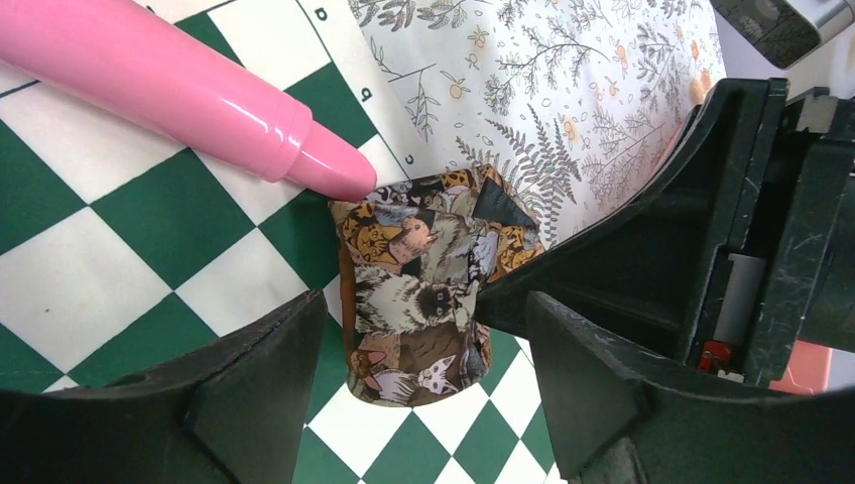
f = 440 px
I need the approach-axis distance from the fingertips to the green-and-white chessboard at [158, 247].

Roughly 0.5 inches.

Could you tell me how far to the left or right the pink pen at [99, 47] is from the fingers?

Left by 3.4 inches.

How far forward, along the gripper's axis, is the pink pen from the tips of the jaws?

Roughly 1.3 inches.

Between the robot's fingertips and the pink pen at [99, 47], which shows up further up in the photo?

The pink pen at [99, 47].

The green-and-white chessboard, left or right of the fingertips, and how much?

Left by 3.6 inches.

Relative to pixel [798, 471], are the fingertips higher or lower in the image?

Higher.

